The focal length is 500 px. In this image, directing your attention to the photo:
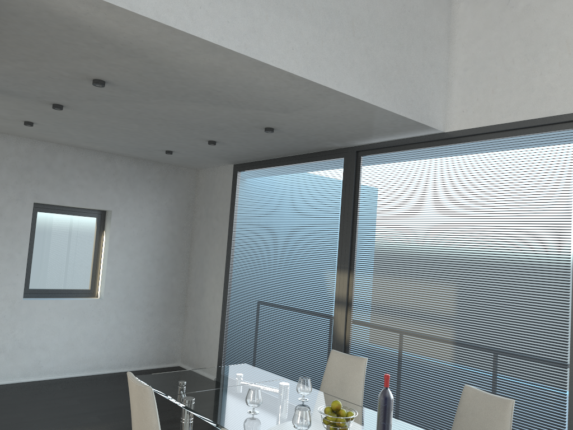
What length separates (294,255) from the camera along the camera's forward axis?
207 inches

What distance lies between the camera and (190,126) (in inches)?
176

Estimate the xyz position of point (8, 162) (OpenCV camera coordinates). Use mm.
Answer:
(-3049, -579, 5434)

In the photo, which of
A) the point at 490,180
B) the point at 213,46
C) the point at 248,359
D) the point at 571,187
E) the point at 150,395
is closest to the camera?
the point at 150,395

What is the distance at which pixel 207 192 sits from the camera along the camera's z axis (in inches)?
264

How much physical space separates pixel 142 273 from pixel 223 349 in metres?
1.47

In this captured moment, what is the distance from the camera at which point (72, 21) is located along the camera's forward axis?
8.06ft

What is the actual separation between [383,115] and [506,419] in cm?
214

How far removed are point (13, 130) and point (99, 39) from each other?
10.3ft

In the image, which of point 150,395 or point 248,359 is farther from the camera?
point 248,359

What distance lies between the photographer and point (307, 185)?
5.22 metres

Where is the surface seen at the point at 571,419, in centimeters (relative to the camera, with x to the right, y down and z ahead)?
(179, 128, 311)

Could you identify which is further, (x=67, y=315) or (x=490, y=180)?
(x=67, y=315)

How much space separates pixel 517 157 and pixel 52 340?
17.1ft

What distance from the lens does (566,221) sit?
128 inches

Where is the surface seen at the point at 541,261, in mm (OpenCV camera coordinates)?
(1736, 314, 3372)

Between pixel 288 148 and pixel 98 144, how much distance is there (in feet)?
7.25

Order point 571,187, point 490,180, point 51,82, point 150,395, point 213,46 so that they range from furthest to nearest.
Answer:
point 490,180 → point 51,82 → point 571,187 → point 213,46 → point 150,395

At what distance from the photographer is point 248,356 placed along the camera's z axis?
566 cm

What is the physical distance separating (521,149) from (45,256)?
17.0 ft

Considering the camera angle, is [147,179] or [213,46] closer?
[213,46]

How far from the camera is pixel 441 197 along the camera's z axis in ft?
13.2

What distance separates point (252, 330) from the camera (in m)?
5.68
